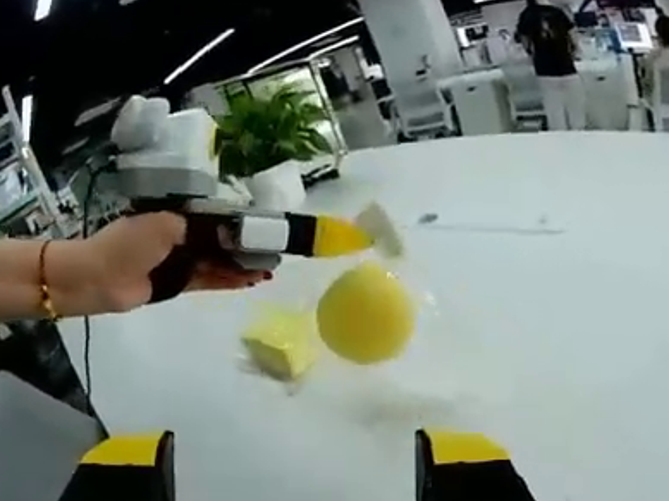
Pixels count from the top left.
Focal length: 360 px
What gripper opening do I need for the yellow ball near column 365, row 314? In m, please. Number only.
0.076
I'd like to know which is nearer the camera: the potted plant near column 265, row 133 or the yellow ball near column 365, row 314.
yellow ball
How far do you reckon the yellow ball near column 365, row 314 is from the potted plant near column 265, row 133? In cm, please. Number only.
70.3
